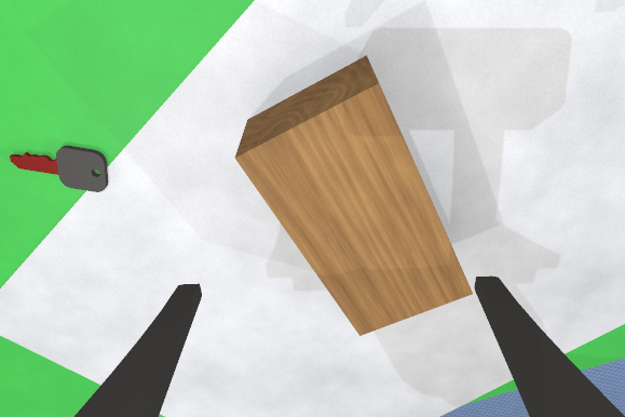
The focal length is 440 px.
Query: How far ahead, along the approach direction, is the block at pixel (x=353, y=199) from the gripper fingers? Measure in inches.
Result: 2.4 inches
Query: Along the gripper's pointing direction, would the key at pixel (x=69, y=166) lie beyond a 8.4 inches advance? Answer yes or no.
Result: no
Query: How much left-right adjustment before the fingers are lined up with the block at pixel (x=353, y=199)? Measure in inches.
Result: 0.3 inches to the right
Query: Advance the TCP 9 inches along its approach direction: would it remain short of the spot at pixel (x=573, y=260)? Answer yes or no.
Result: no
